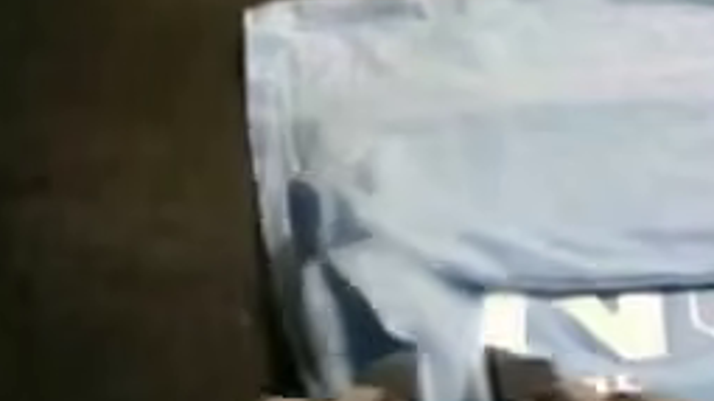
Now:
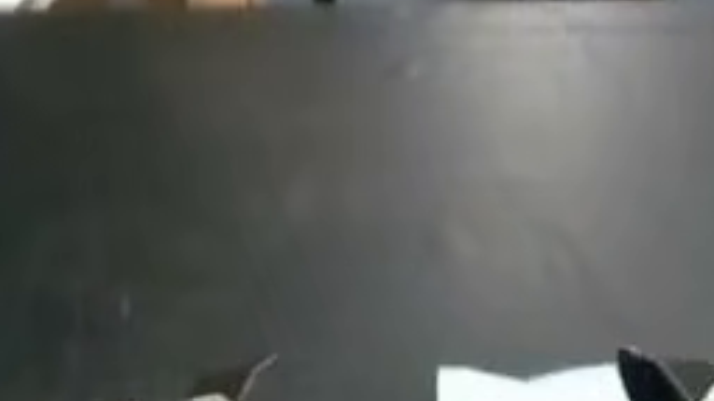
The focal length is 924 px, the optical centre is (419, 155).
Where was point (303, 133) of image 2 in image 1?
out of view
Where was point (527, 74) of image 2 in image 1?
out of view
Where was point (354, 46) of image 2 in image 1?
out of view
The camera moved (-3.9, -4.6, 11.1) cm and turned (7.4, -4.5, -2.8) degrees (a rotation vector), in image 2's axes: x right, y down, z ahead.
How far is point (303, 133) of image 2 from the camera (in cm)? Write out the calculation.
Match in image 1: out of view, so can't triangulate
Depth by eye ≈ 43.6 cm
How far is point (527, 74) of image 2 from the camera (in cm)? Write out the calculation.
Match in image 1: out of view, so can't triangulate
Depth by eye ≈ 49.8 cm
